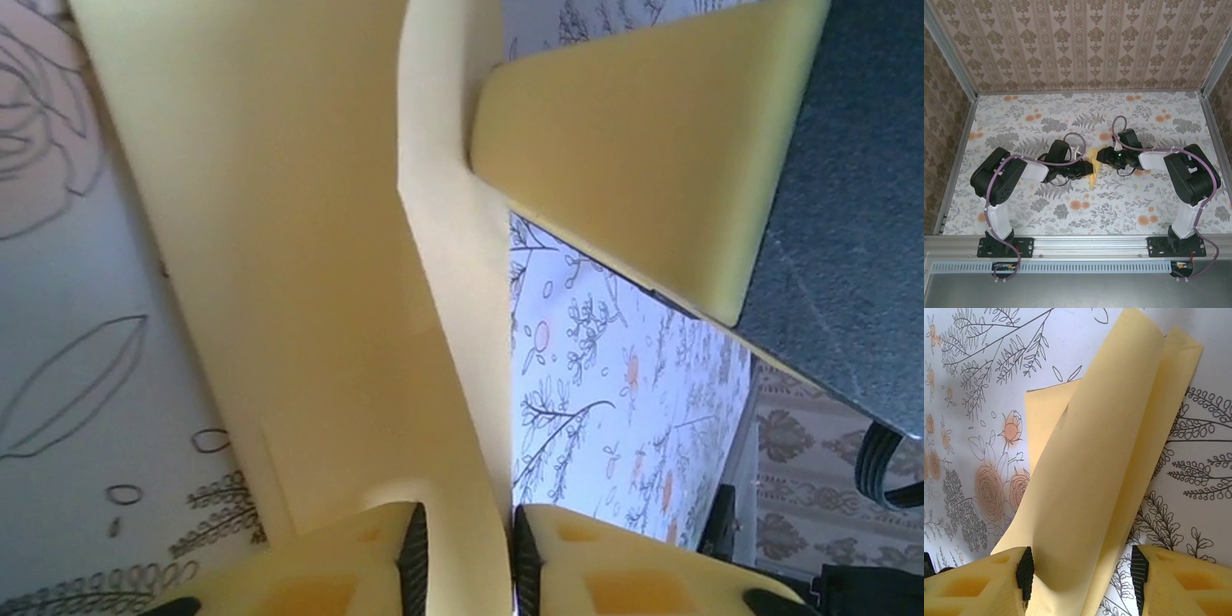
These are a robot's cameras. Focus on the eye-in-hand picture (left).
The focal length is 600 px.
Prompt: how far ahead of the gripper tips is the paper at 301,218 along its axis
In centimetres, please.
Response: 1.0 cm

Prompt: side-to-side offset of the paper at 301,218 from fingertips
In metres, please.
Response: left by 0.024 m

